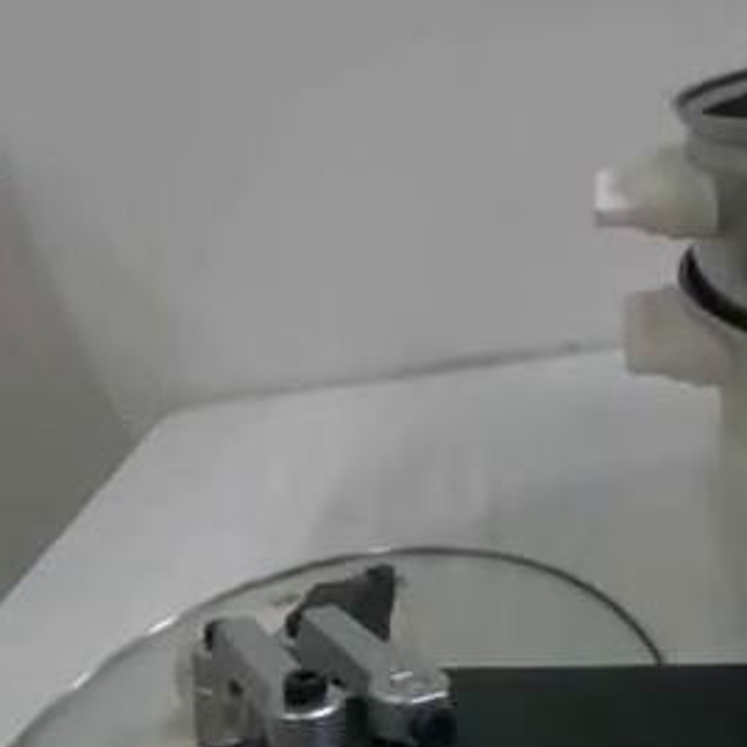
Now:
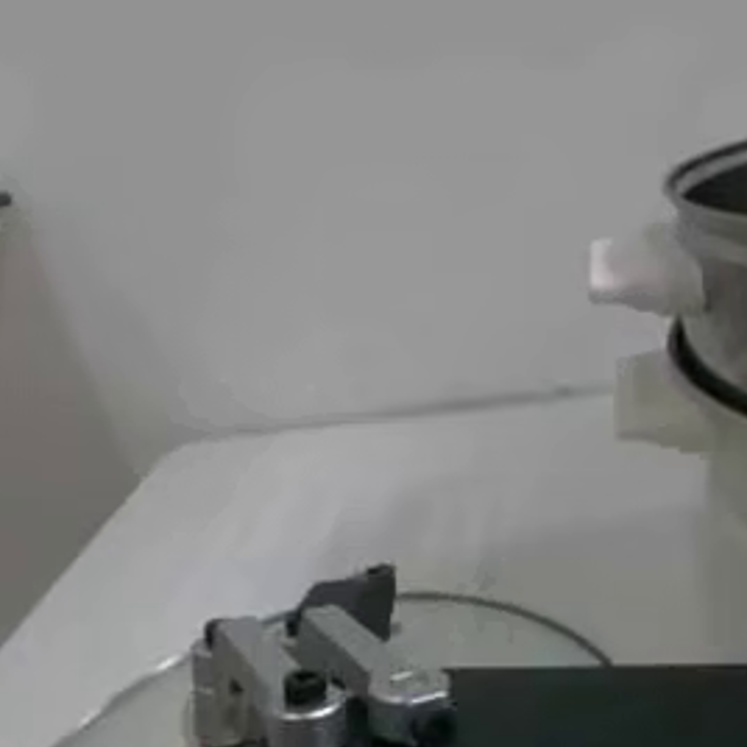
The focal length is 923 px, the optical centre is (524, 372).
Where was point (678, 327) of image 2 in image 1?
[689, 259]
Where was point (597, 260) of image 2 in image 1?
[603, 187]
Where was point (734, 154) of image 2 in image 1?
out of view
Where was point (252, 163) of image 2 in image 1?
[241, 116]
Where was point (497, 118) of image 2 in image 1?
[494, 63]
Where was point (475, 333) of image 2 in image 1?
[476, 289]
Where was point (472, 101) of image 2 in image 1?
[467, 46]
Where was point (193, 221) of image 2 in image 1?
[183, 178]
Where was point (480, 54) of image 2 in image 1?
out of view
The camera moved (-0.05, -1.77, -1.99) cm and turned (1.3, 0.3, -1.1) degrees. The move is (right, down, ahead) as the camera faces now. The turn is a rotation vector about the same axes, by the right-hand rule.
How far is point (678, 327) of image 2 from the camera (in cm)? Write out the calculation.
In image 1: (689, 259)
Lens distortion: small
Without the rotation = (689, 259) rotated by (-1.3, -0.3, 1.1) degrees = (686, 283)
Parallax in y = 283 − 327 = -44 px
Pixels from centre = 283 − 372 = -89 px
Depth = (focal length × move down − pixels from centre × move ahead) / parallax = (923 × (-1.77) − (-89) × (-1.99)) / (-44) = (-1633.71 − 177.11) / (-44) = -1810.82 / (-44) = 41.2 cm
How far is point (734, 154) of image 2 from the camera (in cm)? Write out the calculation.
In image 1: out of view, so can't triangulate
Depth ≈ 45.3 cm
